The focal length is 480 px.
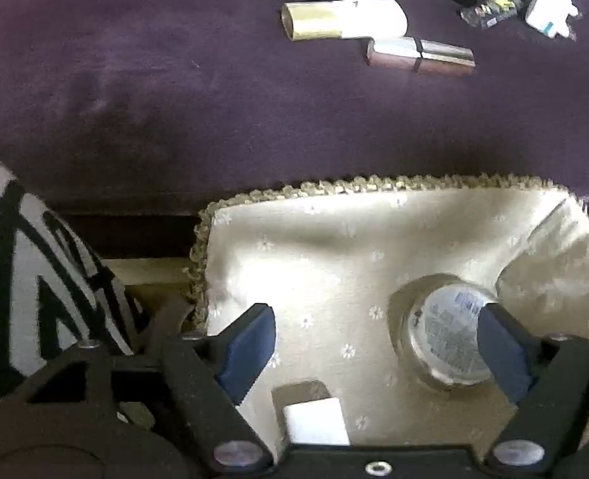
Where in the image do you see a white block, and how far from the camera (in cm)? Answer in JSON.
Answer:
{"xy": [316, 418], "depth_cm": 24.2}

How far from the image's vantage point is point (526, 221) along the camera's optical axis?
260 mm

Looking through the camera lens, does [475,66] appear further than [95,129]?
Yes

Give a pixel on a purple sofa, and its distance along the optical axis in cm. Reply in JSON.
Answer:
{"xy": [153, 93], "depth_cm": 25.4}

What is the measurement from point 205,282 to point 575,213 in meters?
0.212

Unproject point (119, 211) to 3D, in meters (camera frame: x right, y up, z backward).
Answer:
(-0.087, 0.012, -0.224)

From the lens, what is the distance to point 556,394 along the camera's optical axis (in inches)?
2.75

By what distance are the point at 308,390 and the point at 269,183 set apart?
0.115 metres

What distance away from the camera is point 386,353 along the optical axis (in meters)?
0.268

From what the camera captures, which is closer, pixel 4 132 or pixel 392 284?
pixel 4 132

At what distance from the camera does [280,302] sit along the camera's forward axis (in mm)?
274

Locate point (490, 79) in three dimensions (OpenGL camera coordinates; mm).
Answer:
(136, 113, -301)

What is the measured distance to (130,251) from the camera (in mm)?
243

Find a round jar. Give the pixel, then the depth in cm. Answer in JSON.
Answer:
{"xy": [443, 335], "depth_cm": 27.1}

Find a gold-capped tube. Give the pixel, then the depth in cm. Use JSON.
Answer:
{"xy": [345, 20], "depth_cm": 28.3}

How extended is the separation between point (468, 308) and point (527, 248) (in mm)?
53

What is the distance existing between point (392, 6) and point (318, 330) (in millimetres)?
219

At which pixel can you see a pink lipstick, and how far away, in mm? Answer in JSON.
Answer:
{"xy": [419, 56], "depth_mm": 277}

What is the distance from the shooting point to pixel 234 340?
4.38 inches

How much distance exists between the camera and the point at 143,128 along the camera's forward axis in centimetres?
24.3

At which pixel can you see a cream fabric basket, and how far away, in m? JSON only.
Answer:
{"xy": [313, 227], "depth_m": 0.246}

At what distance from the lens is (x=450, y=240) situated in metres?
0.266

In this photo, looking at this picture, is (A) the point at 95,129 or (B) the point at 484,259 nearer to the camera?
(A) the point at 95,129
